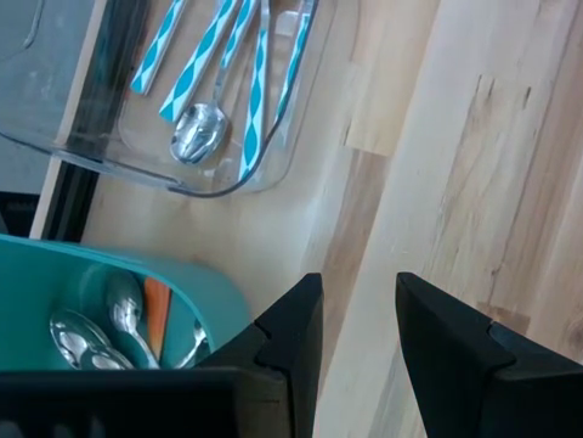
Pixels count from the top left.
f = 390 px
Input: Tell me the distance from the viewpoint to the spot at <304, 226>. (in centimeters)
Output: 30.4 cm
Input: Let me know the depth of the teal bin near <4, 274>. (in centimeters)
Output: 27.1 cm
Input: What's the distance from my viewpoint to the spot at <198, 49>? (in centimeters)
Output: 30.9 cm
Input: Check whether the distance from the camera to the spot at <235, 297> is below 40 cm.
Output: yes
Input: What's the distance from my viewpoint to the spot at <260, 60>? (in centimeters)
Output: 30.0 cm
Input: How far back from the lens is the spot at <115, 48>? (in centimeters)
Output: 32.5 cm
Input: What depth would a depth sensor at the camera report for the spot at <537, 166>? (in centimeters)
Output: 27.4 cm
Input: Report the depth value at the spot at <0, 140>. (in centimeters)
Output: 132.2 cm
